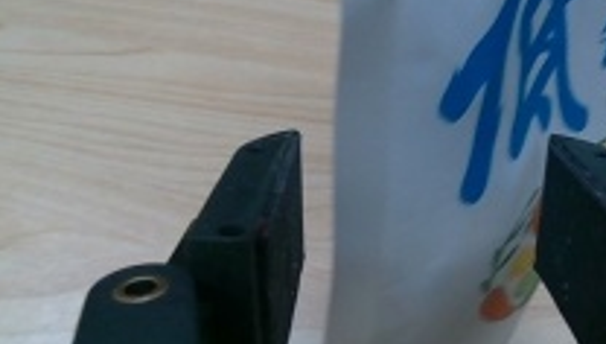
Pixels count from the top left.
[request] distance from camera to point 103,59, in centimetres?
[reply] Roughly 26.7 cm.
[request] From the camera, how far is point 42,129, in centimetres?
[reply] Approximately 23.9 cm.
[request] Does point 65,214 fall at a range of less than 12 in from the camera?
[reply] yep
